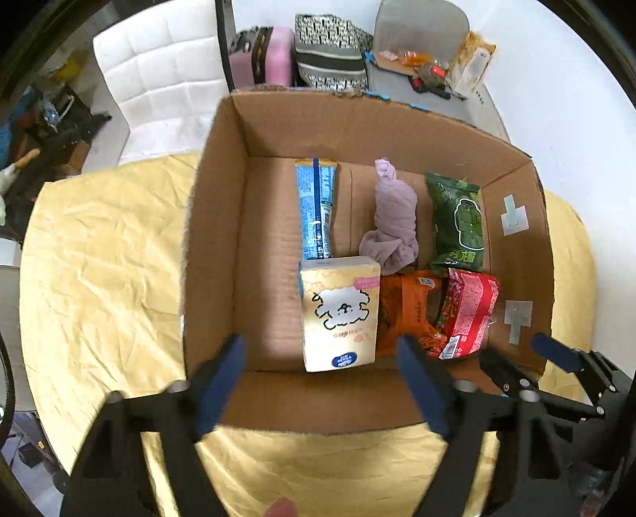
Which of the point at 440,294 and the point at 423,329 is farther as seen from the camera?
the point at 440,294

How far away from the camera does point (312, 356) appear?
0.188m

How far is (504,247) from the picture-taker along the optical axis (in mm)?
239

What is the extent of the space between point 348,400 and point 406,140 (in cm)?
24.1

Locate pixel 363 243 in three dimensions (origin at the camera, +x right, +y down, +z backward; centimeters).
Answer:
(4.2, -2.6, -22.8)

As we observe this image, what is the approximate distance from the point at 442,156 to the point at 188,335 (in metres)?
0.285

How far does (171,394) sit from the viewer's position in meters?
0.064

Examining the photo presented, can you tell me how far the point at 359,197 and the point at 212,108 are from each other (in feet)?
1.918

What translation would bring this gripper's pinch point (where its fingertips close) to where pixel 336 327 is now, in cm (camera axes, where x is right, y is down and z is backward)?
(1.3, 0.9, -5.1)

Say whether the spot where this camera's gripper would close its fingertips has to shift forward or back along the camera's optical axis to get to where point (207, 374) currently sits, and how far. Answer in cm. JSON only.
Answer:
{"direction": "back", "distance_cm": 5.3}

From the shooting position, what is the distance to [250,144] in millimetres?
219

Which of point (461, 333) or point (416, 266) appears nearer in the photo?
point (461, 333)

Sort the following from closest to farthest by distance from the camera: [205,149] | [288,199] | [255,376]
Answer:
[205,149] < [255,376] < [288,199]

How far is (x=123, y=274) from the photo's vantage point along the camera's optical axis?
21.9cm

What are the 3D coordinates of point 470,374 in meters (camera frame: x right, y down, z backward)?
(0.162, 0.112, -0.208)

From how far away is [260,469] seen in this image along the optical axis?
0.699 feet

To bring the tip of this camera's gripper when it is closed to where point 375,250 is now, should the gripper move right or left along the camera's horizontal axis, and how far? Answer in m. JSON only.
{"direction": "right", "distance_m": 0.050}

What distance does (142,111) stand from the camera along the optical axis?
1.568 feet

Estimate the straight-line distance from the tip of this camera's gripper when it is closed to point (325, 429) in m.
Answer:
0.067

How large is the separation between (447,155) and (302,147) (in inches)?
6.18

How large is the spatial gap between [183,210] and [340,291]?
7.74 inches

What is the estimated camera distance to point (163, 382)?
0.697 feet

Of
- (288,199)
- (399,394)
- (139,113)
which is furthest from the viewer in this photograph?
(139,113)

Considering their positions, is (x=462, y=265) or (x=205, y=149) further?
(x=462, y=265)

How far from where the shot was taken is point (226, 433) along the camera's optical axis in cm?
21.4

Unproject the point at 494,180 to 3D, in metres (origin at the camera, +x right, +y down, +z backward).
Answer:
(0.230, -0.118, -0.244)

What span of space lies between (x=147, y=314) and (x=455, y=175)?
0.399 m
